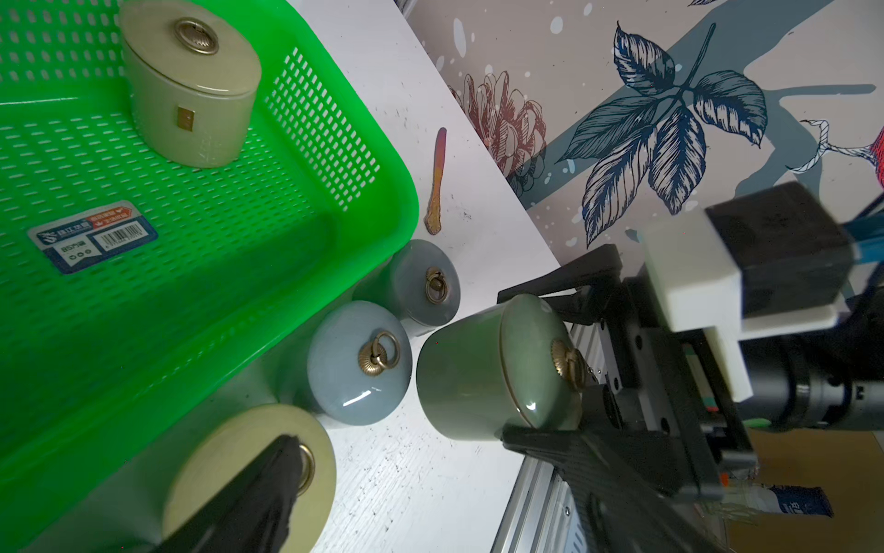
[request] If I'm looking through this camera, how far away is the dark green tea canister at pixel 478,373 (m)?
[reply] Maybe 0.173 meters.
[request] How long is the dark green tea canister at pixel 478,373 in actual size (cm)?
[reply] It comes to about 10.5 centimeters.
